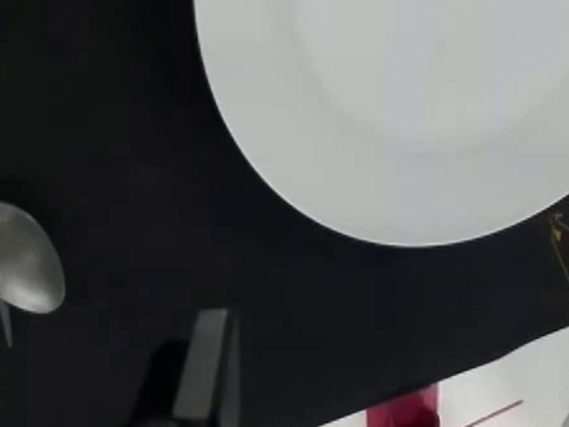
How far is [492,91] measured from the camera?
390 mm

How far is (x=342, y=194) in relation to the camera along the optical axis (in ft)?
1.214

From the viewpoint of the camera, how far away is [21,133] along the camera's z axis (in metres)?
0.325

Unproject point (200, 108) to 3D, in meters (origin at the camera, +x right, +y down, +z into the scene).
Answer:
(-0.033, -0.041, 0.347)

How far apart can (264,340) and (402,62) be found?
14.4 centimetres

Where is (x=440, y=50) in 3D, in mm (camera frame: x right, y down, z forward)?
(66, -69, 370)

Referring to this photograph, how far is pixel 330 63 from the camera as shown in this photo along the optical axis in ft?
1.160

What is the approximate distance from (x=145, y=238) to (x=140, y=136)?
4.6cm

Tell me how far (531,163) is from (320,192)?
117 millimetres

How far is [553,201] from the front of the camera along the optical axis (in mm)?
431

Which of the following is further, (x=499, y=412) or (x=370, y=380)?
(x=499, y=412)

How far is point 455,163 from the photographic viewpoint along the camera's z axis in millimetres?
395

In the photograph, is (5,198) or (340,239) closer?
(5,198)

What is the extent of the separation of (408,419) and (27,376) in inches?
8.13

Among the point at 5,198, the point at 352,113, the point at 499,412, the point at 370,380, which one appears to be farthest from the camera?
the point at 499,412

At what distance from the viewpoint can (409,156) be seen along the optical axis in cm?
38.4

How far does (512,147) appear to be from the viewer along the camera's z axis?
408 millimetres

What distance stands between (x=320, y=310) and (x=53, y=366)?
0.410ft

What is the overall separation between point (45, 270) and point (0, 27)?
0.096 meters

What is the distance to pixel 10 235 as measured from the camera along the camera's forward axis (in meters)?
0.337

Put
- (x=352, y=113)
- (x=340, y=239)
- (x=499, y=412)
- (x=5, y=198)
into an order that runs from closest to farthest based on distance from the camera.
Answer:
(x=5, y=198), (x=352, y=113), (x=340, y=239), (x=499, y=412)

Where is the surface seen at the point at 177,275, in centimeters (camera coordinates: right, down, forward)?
(-4.6, 2.7, 37.9)

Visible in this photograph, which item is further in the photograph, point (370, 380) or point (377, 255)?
point (370, 380)
